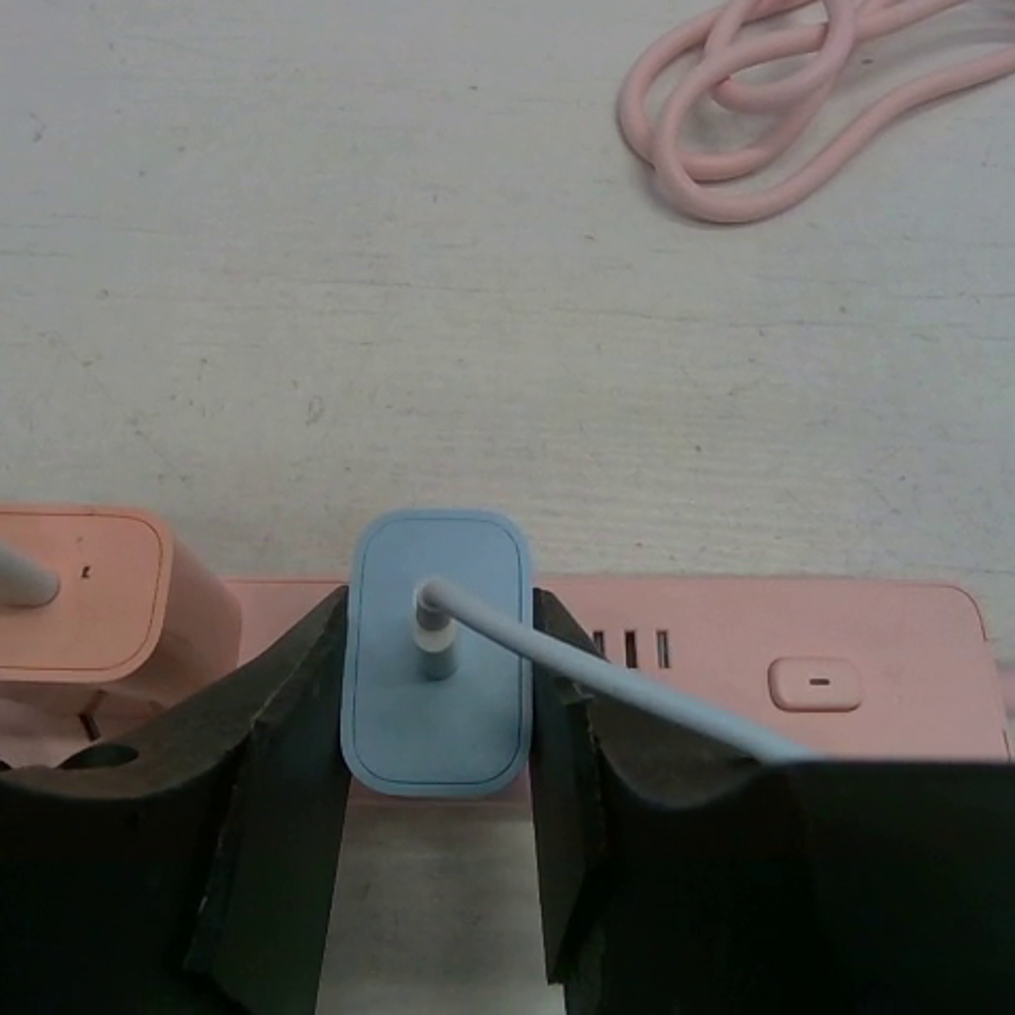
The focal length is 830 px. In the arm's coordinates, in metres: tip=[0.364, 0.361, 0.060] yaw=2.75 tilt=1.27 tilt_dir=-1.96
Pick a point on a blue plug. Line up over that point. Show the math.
Blue plug: pixel (436, 709)
Spot straight below the gripper: (443, 612)
Offset right in the image ≈ 0.002 m
Offset up in the image ≈ -0.022 m
Image right, in the arm's axes = (cos(yaw), sin(yaw)) = (cos(2.75), sin(2.75)) = (-0.924, 0.382)
Image up, in the arm's axes = (-sin(yaw), cos(yaw)) = (-0.382, -0.924)
Move = offset right × image right + offset up × image up = 0.002 × (-0.924, 0.382) + (-0.022) × (-0.382, -0.924) = (0.007, 0.021) m
New position = tip + move = (0.364, 0.361) + (0.007, 0.021) = (0.371, 0.382) m
Length of the move = √(0.007² + 0.021²) = 0.022 m
Lined up already (within 0.02 m)? 0.022 ≥ 0.02, so no
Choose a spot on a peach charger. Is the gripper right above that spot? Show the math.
Peach charger: pixel (102, 614)
Spot straight below the gripper: (443, 612)
Offset right in the image ≈ -0.047 m
Offset up in the image ≈ -0.010 m
Image right, in the arm's axes = (cos(yaw), sin(yaw)) = (cos(2.75), sin(2.75)) = (-0.924, 0.382)
Image up, in the arm's axes = (-sin(yaw), cos(yaw)) = (-0.382, -0.924)
Move = offset right × image right + offset up × image up = -0.047 × (-0.924, 0.382) + (-0.010) × (-0.382, -0.924) = (0.047, -0.009) m
New position = tip + move = (0.364, 0.361) + (0.047, -0.009) = (0.411, 0.352) m
Length of the move = √(0.047² + (-0.009)²) = 0.048 m
Lined up (within 0.02 m)? 0.048 ≥ 0.02, so no
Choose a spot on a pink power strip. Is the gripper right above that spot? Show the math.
Pink power strip: pixel (730, 646)
Spot straight below the gripper: (443, 612)
Offset right in the image ≈ 0.056 m
Offset up in the image ≈ -0.003 m
Image right, in the arm's axes = (cos(yaw), sin(yaw)) = (cos(2.75), sin(2.75)) = (-0.924, 0.382)
Image up, in the arm's axes = (-sin(yaw), cos(yaw)) = (-0.382, -0.924)
Move = offset right × image right + offset up × image up = 0.056 × (-0.924, 0.382) + (-0.003) × (-0.382, -0.924) = (-0.051, 0.024) m
New position = tip + move = (0.364, 0.361) + (-0.051, 0.024) = (0.313, 0.385) m
Length of the move = √((-0.051)² + 0.024²) = 0.056 m
Lined up (within 0.02 m)? 0.056 ≥ 0.02, so no
